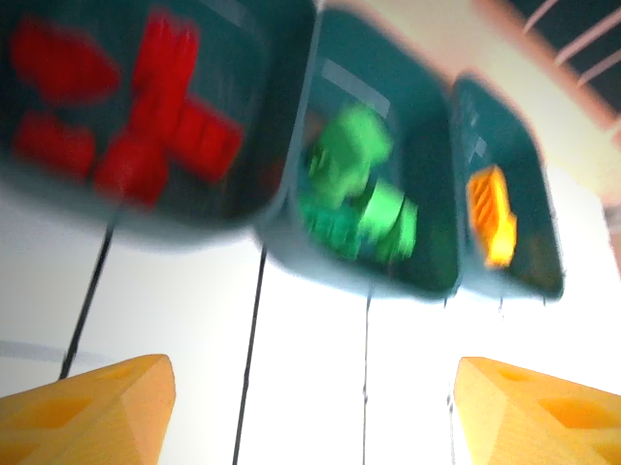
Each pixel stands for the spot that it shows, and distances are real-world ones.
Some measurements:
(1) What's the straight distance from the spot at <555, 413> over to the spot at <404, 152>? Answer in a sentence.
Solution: The distance from the spot at <555, 413> to the spot at <404, 152> is 353 mm.
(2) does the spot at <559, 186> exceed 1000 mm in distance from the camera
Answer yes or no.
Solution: No
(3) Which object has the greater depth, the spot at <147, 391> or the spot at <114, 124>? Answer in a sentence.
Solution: Between the spot at <147, 391> and the spot at <114, 124>, the greater distance from the camera belongs to the spot at <114, 124>.
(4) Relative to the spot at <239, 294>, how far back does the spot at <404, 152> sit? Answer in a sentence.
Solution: The depth of the spot at <404, 152> exceeds that of the spot at <239, 294> by 141 mm.
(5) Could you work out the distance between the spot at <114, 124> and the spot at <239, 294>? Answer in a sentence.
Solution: The direct distance between the spot at <114, 124> and the spot at <239, 294> works out to 134 mm.
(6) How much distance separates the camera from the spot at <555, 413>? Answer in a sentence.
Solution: The distance from the camera to the spot at <555, 413> is 69 mm.
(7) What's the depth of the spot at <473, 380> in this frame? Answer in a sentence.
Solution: Looking through the camera, the spot at <473, 380> is about 85 mm away.
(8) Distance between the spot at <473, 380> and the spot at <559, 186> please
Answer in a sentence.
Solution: The straight-line distance between the spot at <473, 380> and the spot at <559, 186> is 692 mm.
